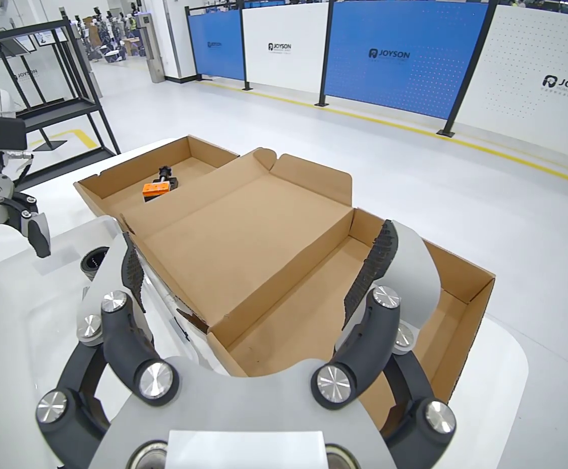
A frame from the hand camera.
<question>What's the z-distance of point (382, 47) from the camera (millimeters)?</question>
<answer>2481</answer>
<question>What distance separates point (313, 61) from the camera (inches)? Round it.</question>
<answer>117</answer>
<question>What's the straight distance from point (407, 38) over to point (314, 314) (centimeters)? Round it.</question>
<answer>305</answer>
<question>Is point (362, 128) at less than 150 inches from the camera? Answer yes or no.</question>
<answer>Yes</answer>
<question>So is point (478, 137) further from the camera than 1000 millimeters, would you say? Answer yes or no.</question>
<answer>Yes</answer>
